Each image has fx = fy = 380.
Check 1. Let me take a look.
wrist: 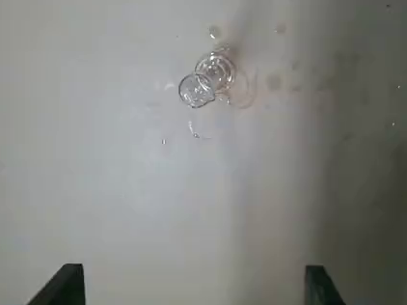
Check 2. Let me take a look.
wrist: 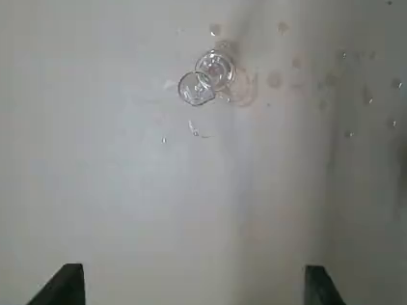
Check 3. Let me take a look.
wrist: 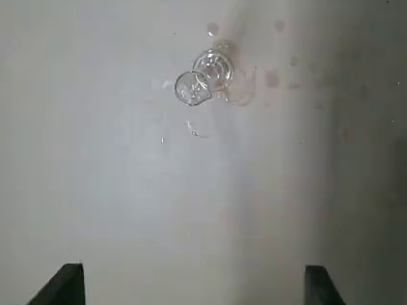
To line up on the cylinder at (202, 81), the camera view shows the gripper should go up.
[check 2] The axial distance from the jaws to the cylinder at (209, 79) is 16.5 inches.
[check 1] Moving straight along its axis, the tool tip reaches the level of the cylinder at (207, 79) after 16.5 inches.
